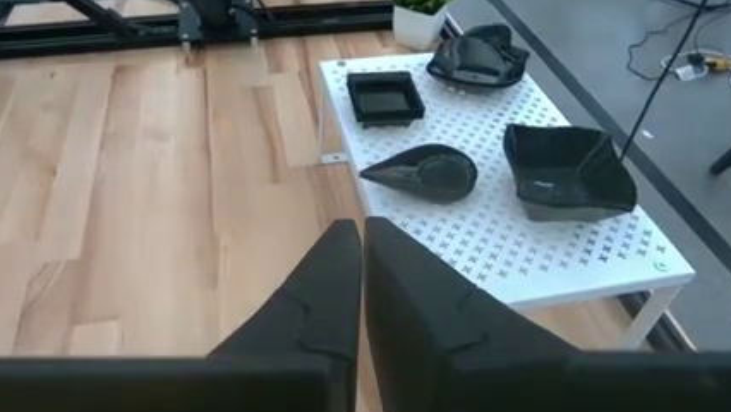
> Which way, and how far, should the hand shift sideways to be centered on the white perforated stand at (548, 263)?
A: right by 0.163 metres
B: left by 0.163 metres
A
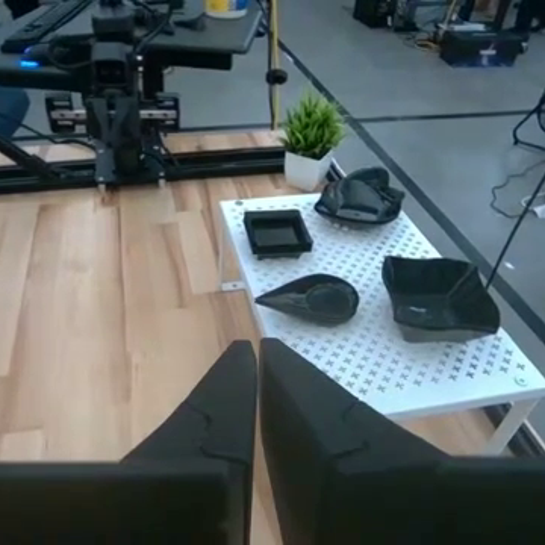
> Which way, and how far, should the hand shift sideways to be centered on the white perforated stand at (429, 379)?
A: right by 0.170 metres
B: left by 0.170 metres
A
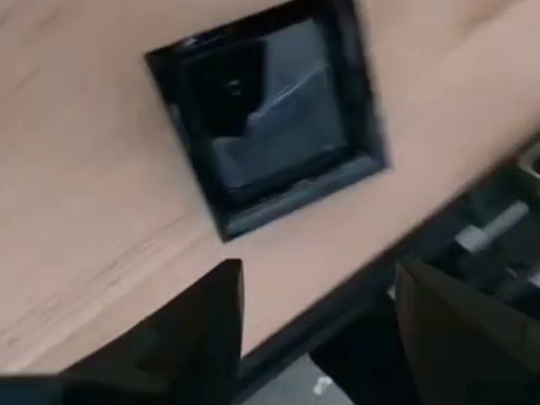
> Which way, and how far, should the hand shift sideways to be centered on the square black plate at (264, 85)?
Left by 0.015 metres.
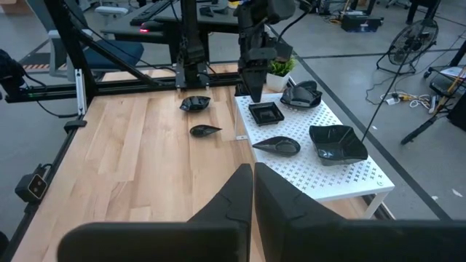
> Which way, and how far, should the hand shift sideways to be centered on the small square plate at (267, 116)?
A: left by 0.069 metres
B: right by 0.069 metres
B
